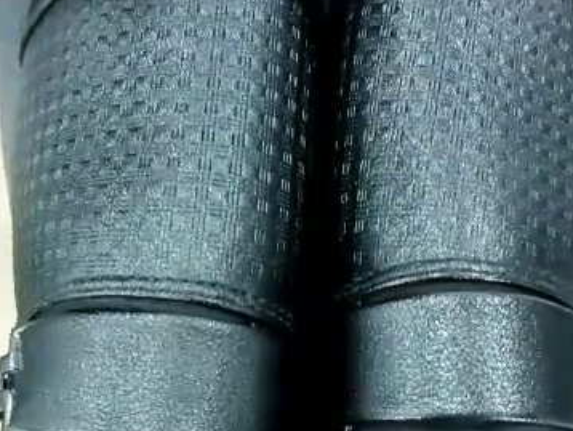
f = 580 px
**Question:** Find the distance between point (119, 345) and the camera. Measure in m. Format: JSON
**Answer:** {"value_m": 0.095}

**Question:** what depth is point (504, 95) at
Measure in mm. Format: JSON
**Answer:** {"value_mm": 107}

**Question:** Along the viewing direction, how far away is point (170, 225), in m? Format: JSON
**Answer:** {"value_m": 0.102}

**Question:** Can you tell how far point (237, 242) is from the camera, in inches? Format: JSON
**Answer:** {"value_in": 4.1}

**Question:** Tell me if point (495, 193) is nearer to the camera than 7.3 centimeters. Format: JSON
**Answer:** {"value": false}

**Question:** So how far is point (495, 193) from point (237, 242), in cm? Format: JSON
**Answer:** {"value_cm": 4.8}

